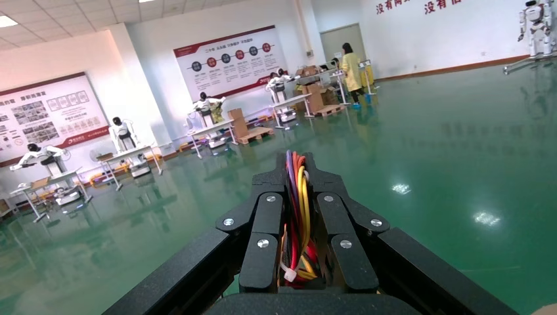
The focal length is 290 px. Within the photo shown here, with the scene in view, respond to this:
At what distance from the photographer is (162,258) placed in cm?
351.0
